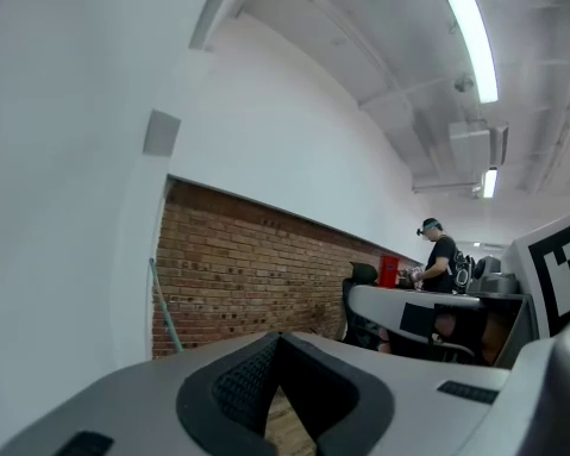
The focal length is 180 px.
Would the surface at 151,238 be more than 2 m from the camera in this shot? no
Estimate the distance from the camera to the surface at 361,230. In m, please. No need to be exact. 1.9 m
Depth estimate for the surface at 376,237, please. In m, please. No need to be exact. 2.2 m
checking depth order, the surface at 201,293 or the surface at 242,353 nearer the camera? the surface at 242,353
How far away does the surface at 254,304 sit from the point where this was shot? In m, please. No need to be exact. 1.3 m
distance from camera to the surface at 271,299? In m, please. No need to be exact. 1.4 m
